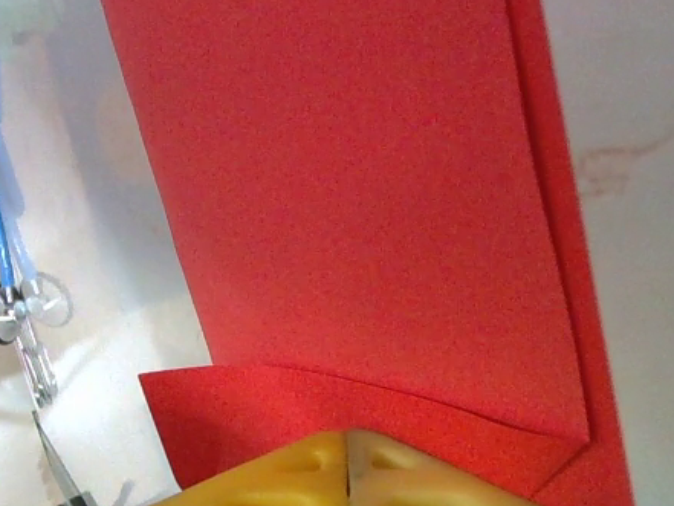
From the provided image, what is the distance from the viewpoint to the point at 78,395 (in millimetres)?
370

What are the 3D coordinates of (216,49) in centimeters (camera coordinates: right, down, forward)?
(-2.0, -3.3, 9.7)

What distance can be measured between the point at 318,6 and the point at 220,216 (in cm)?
5.0

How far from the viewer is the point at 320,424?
0.102 meters

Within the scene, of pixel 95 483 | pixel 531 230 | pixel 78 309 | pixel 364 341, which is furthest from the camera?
pixel 95 483

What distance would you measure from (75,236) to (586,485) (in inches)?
8.66

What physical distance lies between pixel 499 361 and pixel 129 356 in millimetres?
183

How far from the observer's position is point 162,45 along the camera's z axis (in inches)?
4.41

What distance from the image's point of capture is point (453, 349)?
0.072 m

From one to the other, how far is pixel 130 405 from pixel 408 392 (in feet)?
0.645

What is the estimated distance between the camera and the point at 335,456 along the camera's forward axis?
8.1 cm

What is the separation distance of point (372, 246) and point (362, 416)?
1.12 inches

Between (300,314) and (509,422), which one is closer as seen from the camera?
(509,422)

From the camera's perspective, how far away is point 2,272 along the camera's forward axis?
0.423 m

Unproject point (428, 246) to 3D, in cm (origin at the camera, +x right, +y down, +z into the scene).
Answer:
(1.1, -0.1, 7.0)

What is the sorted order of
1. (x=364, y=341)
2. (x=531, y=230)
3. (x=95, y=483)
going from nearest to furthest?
(x=531, y=230)
(x=364, y=341)
(x=95, y=483)

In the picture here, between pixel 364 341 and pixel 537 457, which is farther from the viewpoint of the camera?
pixel 364 341

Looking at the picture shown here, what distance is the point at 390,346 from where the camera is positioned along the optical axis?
8.2 cm

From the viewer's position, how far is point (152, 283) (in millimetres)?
169

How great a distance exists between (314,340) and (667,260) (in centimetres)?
6.1

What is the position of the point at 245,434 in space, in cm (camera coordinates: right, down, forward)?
(-1.8, 3.6, 11.8)

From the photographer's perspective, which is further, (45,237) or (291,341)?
(45,237)

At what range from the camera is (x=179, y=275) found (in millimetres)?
146
